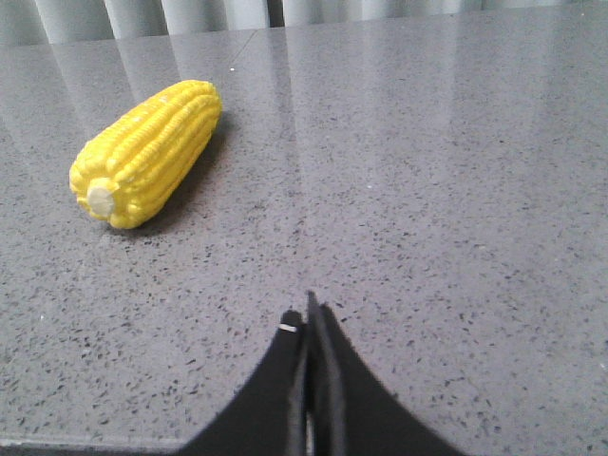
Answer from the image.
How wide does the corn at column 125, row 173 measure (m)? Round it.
I'd put it at 0.05 m.
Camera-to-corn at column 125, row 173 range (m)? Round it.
Roughly 0.24 m.
